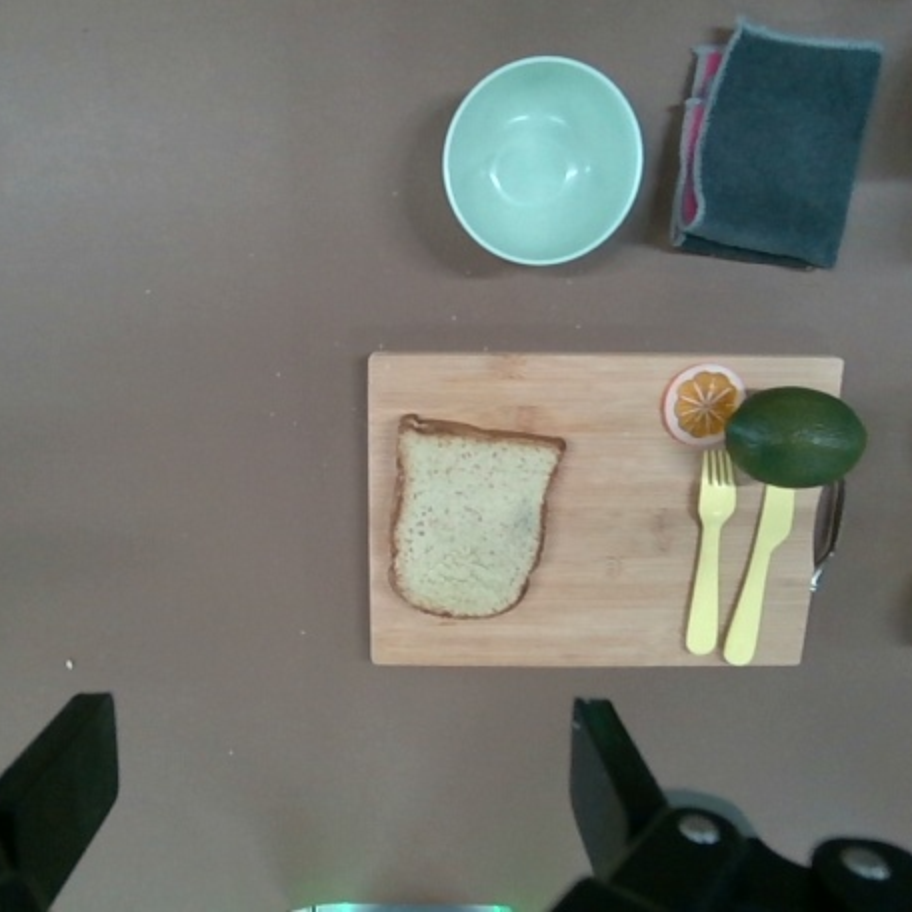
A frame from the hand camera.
Once the image is turned upside down by a half-turn rotation, is the orange slice at (x=703, y=397) on the left or right of the bread slice at (x=467, y=533)?
[a] right [b] left
b

After the wrist spins the camera 360 degrees about its viewing axis, where does the wooden cutting board at (x=605, y=603) appear, right or left?
[a] right [b] left
a

Suppose the bread slice at (x=467, y=533) is pushed on its left side, camera view. Does it slide toward the orange slice at (x=703, y=397)?
[a] yes [b] no
a

